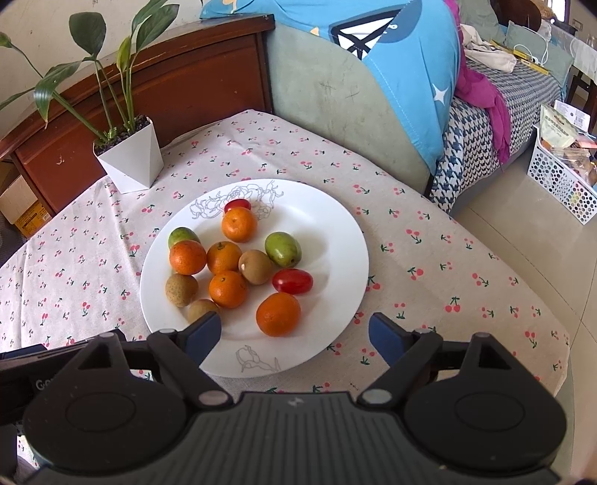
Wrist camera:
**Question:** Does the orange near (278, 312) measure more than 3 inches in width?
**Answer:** No.

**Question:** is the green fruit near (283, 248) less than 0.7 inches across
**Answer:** No.

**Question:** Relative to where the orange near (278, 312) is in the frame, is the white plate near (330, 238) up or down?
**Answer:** up

